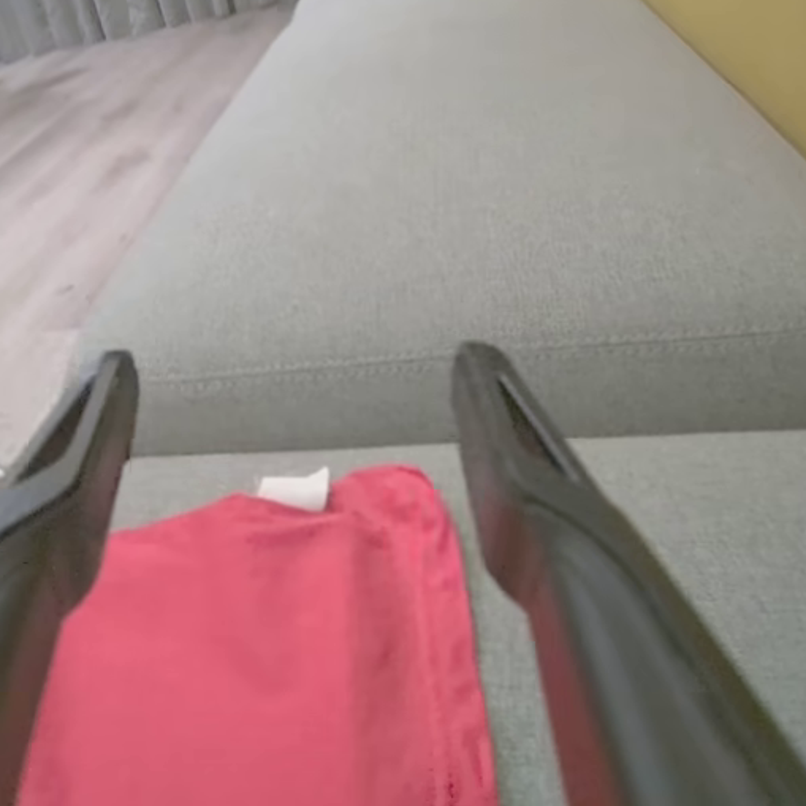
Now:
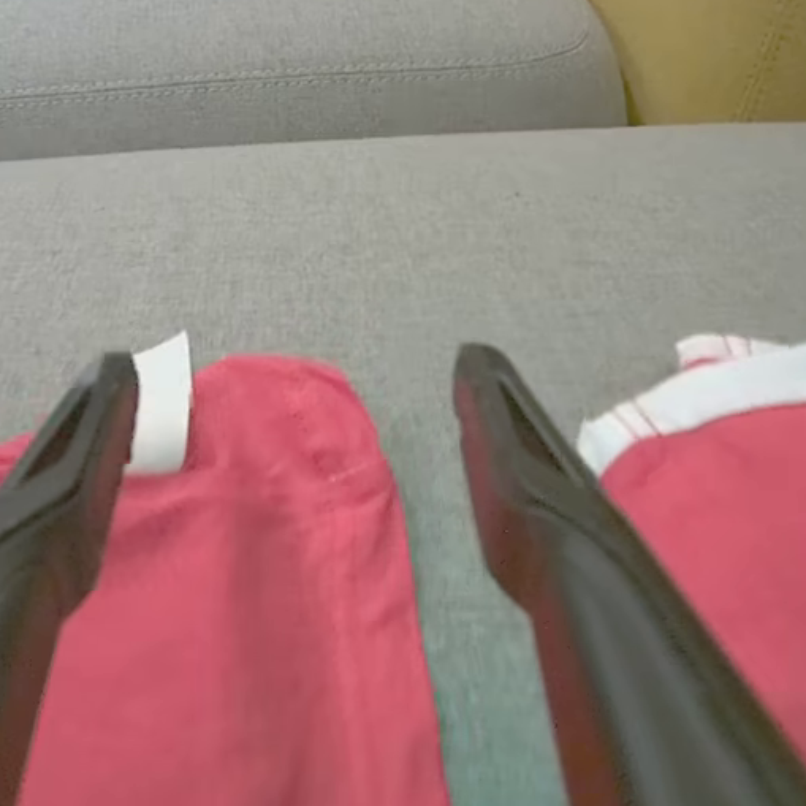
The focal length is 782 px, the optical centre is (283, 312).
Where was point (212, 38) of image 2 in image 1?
[470, 312]
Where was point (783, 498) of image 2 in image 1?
out of view
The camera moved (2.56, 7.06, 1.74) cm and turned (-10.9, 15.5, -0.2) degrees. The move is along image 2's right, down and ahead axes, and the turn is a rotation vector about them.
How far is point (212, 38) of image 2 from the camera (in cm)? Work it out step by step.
Same point in image 1: (470, 312)
Lens distortion: small
Corrected for the turn = (470, 312) rotated by (10.9, -15.5, 0.2) degrees = (256, 163)
Shift in y = 163 − 38 = 125 px
Pixels from centre = 163 − 312 = -149 px
Depth = (focal length × move down − pixels from centre × move ahead) ÷ shift = (782 × 7.06 − (-149) × 1.74) ÷ 125 = (5520.92 − (-259.26)) ÷ 125 = 5780.18 ÷ 125 = 46.2 cm
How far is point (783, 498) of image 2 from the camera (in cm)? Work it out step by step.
Same point in image 1: out of view, so can't triangulate
Estimated depth ≈ 15.4 cm
